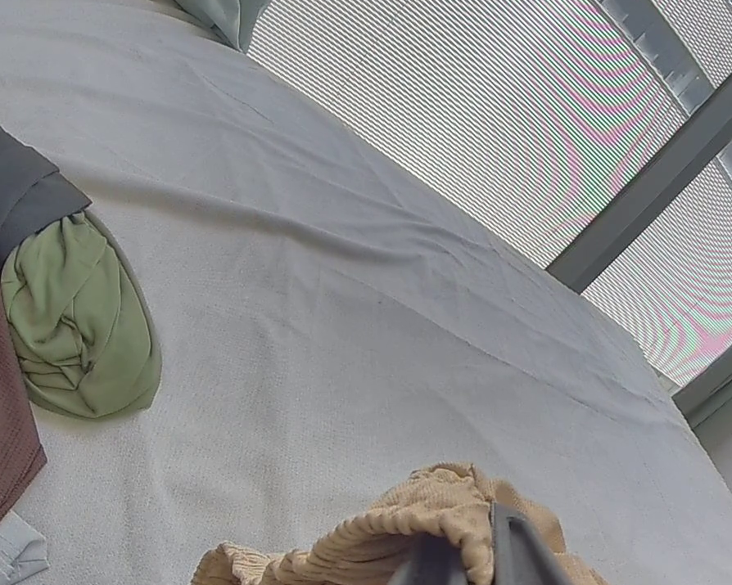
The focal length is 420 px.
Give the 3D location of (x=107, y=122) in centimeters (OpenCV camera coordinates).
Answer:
(-30.4, -18.9, 44.9)

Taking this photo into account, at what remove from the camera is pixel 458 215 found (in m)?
1.129

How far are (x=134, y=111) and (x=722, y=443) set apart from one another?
2.318 m

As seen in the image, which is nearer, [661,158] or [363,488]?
[363,488]

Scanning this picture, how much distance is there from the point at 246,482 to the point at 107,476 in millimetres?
88

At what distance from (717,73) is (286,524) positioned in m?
1.726

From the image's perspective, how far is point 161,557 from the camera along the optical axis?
207mm

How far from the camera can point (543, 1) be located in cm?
96.8

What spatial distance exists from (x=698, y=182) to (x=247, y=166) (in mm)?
1434

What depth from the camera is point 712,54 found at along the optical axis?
100.0 centimetres

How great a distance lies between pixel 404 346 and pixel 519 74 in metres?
0.998

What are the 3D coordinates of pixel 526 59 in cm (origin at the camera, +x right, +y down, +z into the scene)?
(43.5, -68.1, 106.7)

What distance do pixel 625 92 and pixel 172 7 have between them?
1.299m

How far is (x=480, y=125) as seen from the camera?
1.186 m

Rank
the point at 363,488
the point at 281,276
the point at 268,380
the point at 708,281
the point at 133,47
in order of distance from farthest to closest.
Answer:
the point at 708,281 → the point at 133,47 → the point at 281,276 → the point at 268,380 → the point at 363,488

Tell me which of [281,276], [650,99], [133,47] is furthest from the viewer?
[650,99]

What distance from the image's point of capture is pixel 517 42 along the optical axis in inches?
40.94

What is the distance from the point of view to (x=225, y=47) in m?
0.938

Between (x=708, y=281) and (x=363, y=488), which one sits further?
(x=708, y=281)

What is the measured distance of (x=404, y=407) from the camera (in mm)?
415

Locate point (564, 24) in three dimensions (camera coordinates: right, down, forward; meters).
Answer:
(0.533, -0.783, 1.003)

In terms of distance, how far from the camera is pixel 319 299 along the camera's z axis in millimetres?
465

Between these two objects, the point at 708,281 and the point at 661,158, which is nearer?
the point at 661,158
